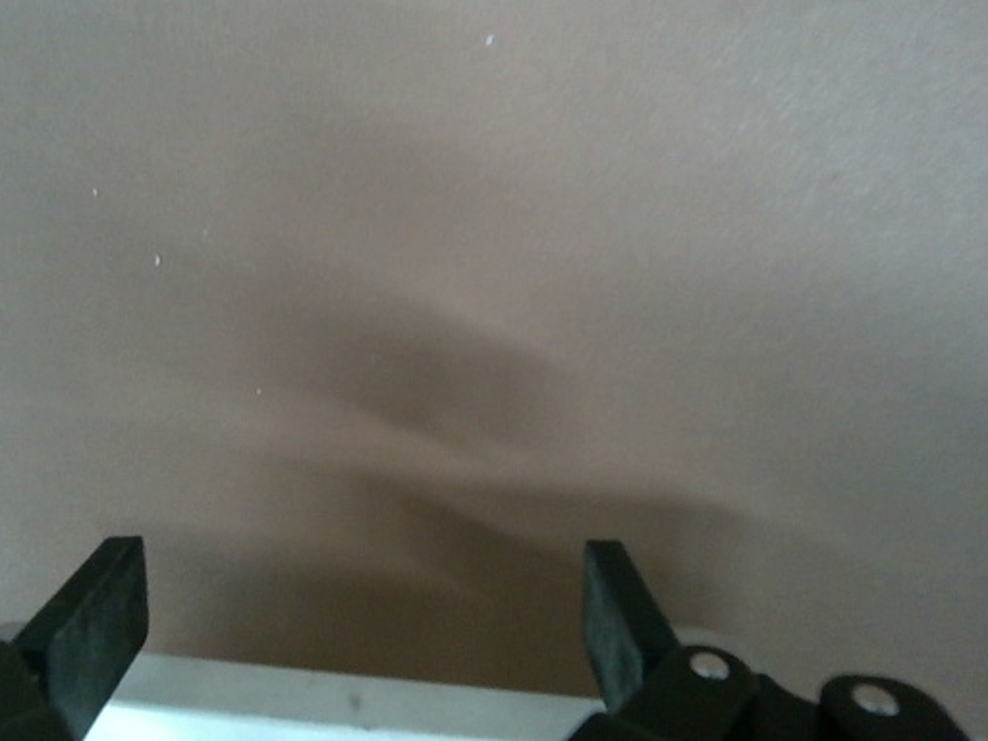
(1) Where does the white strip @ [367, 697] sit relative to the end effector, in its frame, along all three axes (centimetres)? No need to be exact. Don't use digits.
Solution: Right: zero centimetres, then down: two centimetres, then back: one centimetre
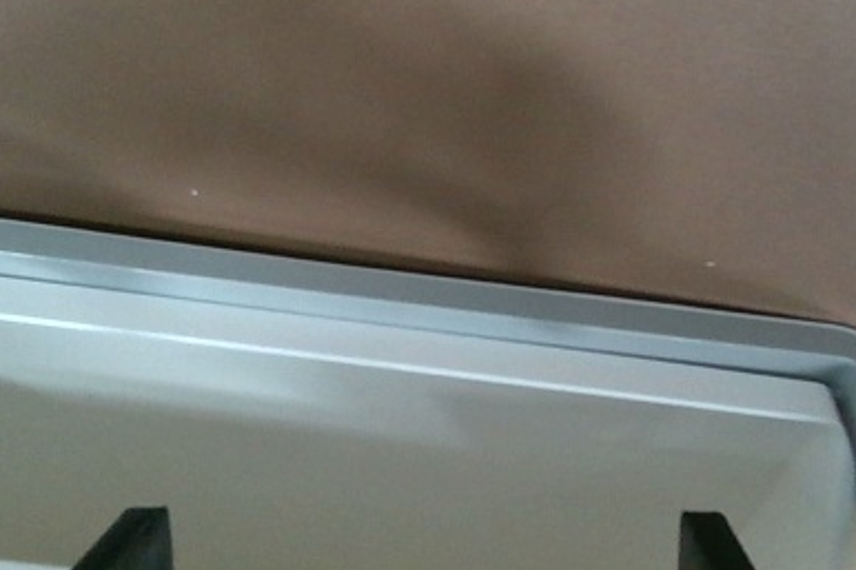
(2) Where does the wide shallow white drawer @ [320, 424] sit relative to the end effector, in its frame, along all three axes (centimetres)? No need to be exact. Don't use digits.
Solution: Left: three centimetres, then up: one centimetre, then forward: five centimetres
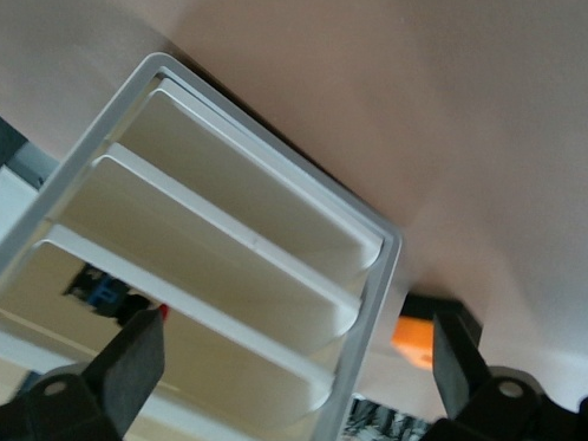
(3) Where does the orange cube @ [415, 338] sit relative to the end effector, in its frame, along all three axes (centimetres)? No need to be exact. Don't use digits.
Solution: Right: eleven centimetres, then down: seventeen centimetres, then forward: thirty-five centimetres
